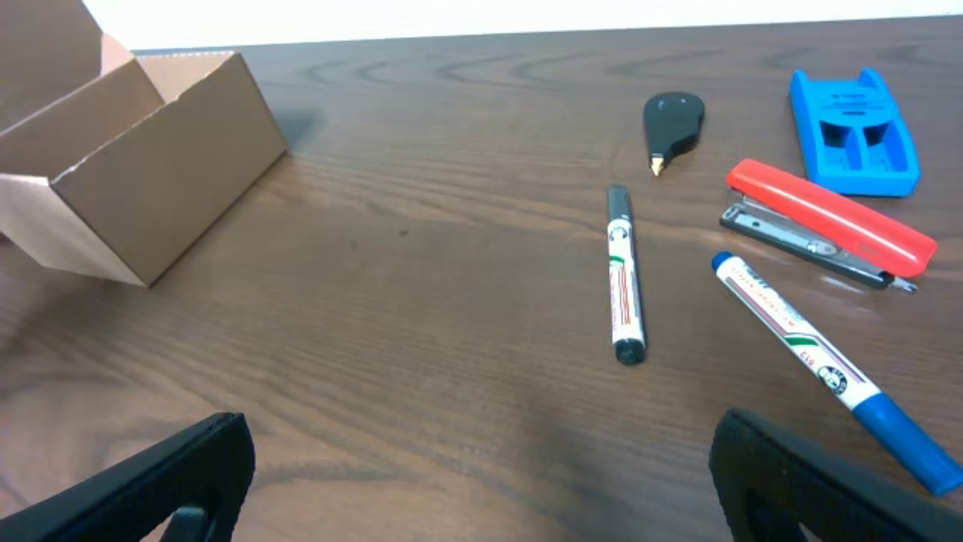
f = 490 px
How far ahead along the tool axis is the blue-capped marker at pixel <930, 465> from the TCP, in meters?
~0.067m.
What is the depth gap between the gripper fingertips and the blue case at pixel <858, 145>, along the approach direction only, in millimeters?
~240mm.
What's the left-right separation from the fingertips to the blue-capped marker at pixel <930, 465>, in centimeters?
17.3cm to the right.
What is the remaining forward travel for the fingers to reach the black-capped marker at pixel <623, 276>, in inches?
~7.0in.
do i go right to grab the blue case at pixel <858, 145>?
Yes.
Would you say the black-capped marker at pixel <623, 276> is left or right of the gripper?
Right.
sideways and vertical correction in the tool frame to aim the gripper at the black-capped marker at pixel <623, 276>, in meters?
0.081m to the right, then 0.047m down.
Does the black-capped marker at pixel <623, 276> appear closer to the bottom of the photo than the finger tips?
No.
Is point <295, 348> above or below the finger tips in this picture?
Above.
